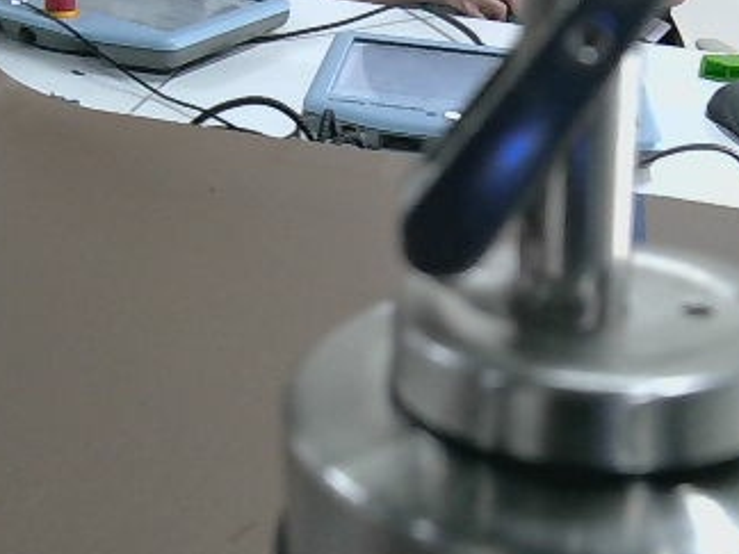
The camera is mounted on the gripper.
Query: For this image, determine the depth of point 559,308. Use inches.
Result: About 7in.
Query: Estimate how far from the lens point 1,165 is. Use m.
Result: About 0.54m.
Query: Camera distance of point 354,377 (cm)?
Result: About 18cm.
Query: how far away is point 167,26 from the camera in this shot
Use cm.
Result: About 99cm.
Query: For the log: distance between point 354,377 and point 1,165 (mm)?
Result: About 404mm.
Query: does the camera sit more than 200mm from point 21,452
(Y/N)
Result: Y.
